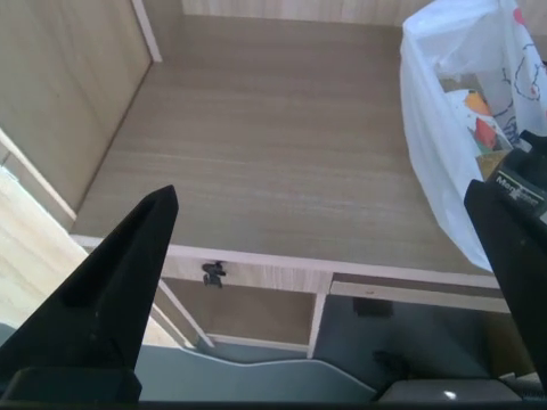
Query: Along the viewing direction, how far away is the spot at pixel (x=74, y=309)?
Result: About 8 cm from the camera.
Query: In terms of distance from the camera, does the spot at pixel (x=231, y=361) exceed the spot at pixel (x=400, y=207)? Yes or no?
Result: yes
Query: Taking depth into account, what's the distance between the spot at pixel (x=192, y=264) and the spot at pixel (x=369, y=238)?
Result: 23 cm or so.
Query: Between the spot at pixel (x=369, y=238) and the spot at pixel (x=109, y=79), which is at greater depth?
Result: The spot at pixel (x=109, y=79) is the farther one.
Query: How far away does the spot at pixel (x=98, y=74) sit from the point where this was shot?
Result: 48 cm, roughly.
